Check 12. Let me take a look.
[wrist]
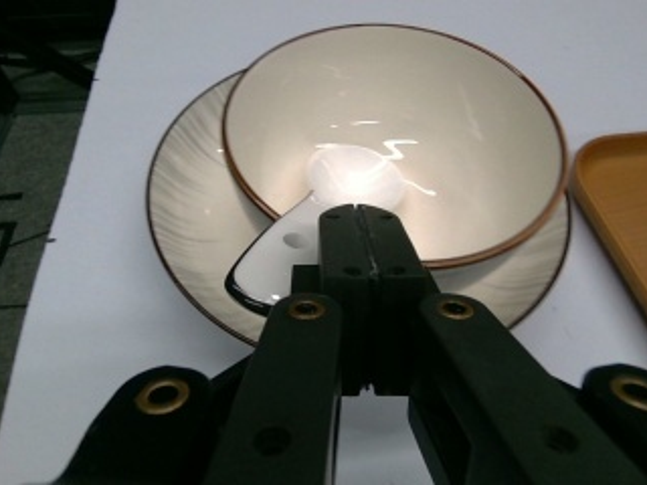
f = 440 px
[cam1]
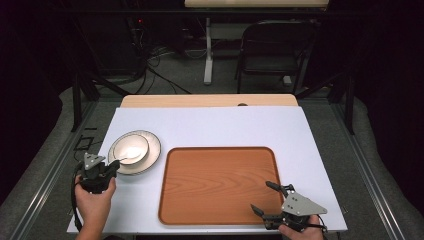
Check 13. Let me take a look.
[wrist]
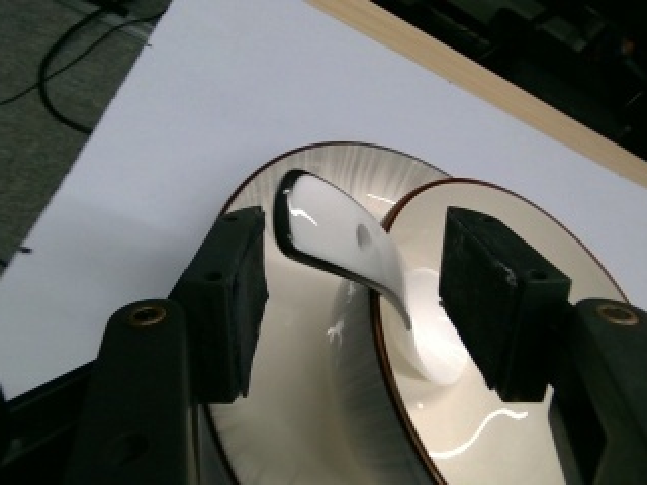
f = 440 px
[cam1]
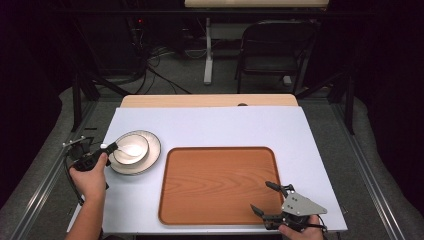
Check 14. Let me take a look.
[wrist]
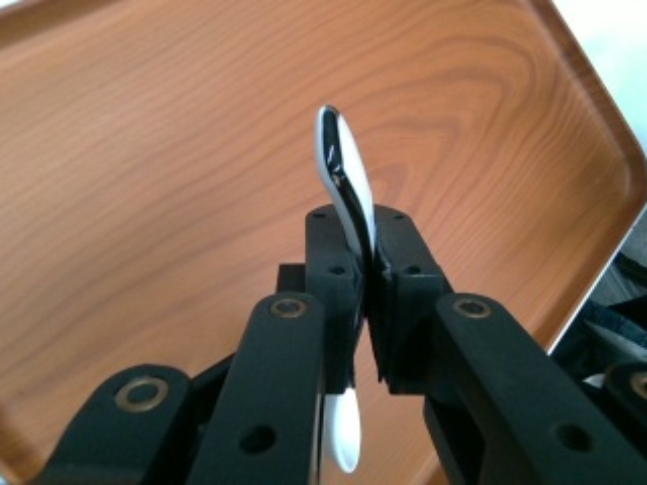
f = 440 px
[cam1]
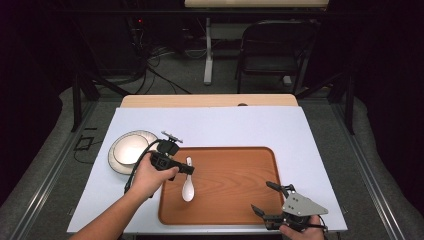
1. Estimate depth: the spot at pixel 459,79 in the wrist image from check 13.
I'd estimate 15.9 in.
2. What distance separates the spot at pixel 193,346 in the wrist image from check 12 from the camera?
Roughly 6.8 in.
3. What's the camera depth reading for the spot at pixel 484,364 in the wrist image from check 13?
Approximately 3.5 in.
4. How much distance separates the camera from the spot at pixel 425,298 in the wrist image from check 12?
Looks like 3.3 in.
